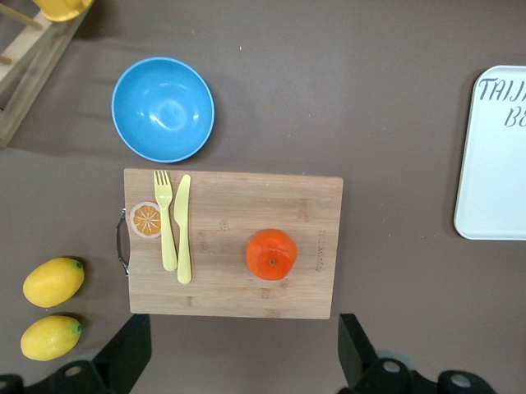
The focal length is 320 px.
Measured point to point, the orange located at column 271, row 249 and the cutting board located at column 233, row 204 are 3.7 inches apart.
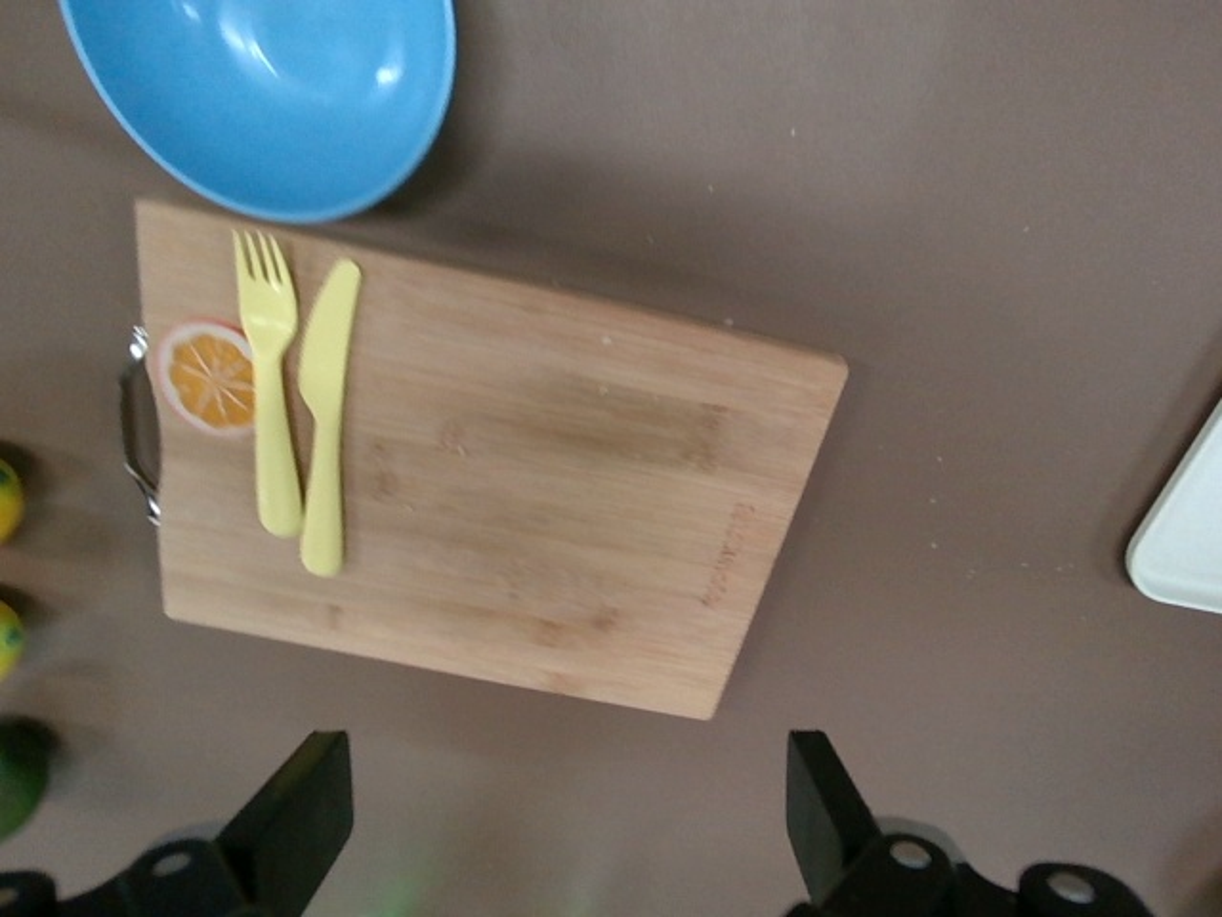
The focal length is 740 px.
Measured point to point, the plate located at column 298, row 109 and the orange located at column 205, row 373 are 5.2 inches apart.
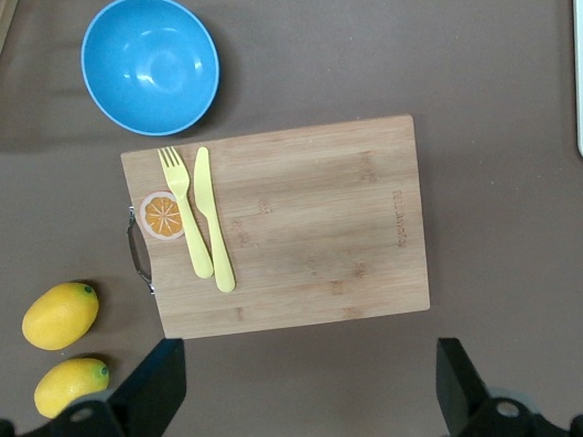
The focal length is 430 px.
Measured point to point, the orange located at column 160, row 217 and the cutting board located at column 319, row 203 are 7.2 inches apart.
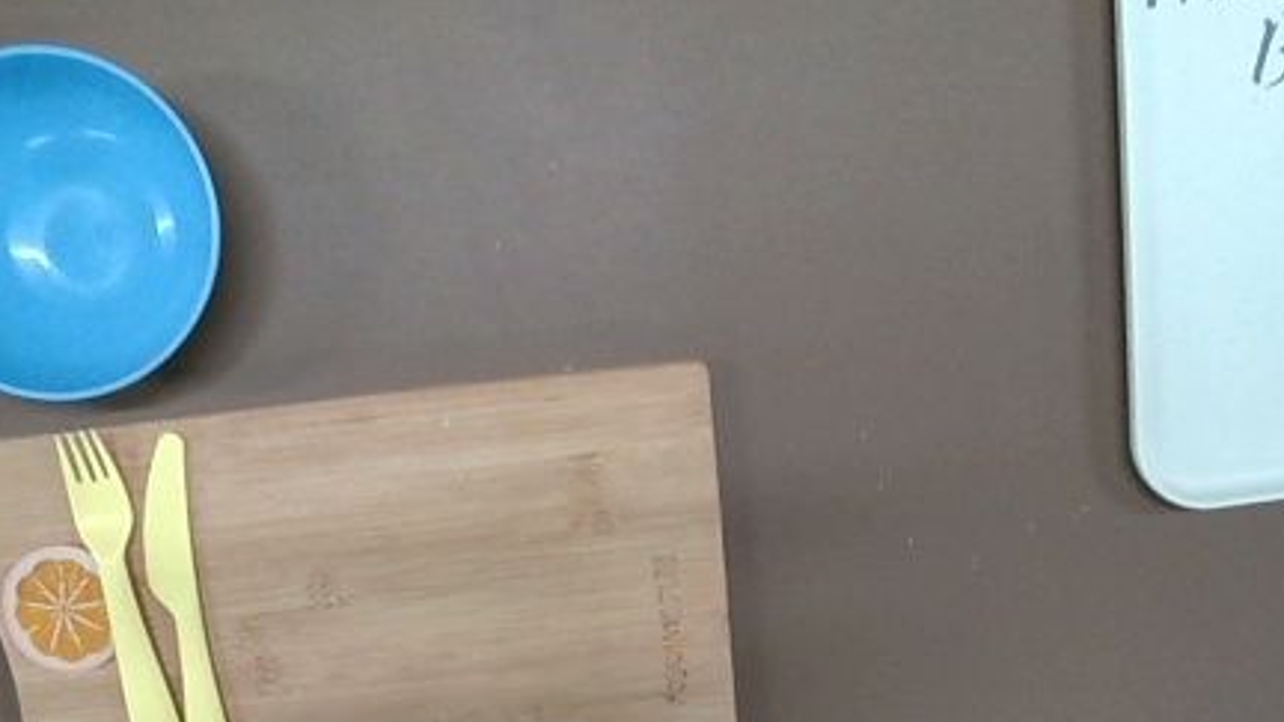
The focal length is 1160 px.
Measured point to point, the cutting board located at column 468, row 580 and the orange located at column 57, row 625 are 7.2 inches apart.
